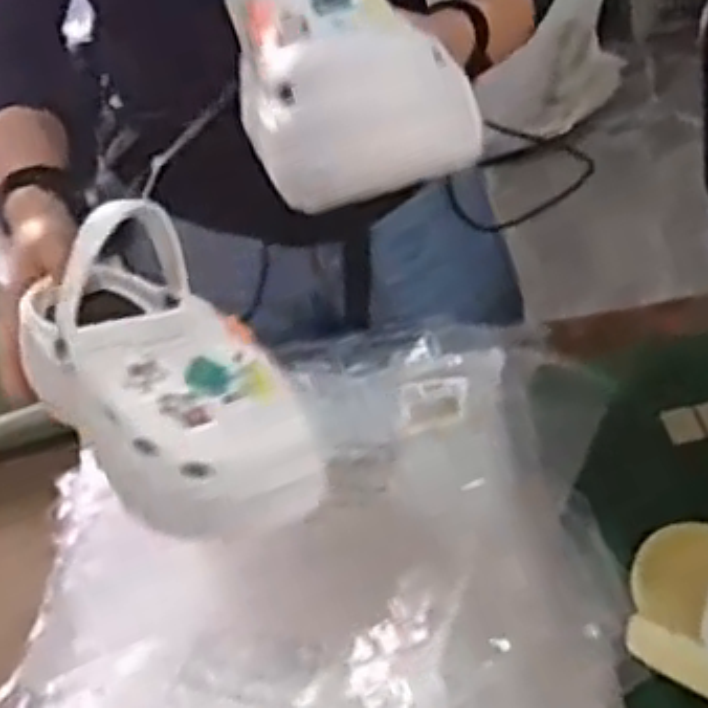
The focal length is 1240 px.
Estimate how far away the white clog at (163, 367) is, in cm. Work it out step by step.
Endpoints: (85, 218), (305, 516)
Physical size ~ 24.0 cm
Size in the image = sqrt((305 - 85)**2 + (516 - 218)**2) = 370 px
Distance from the camera = focal length * physical size / size in the image = 1240 * 24.0 / 370 = 80.4 cm
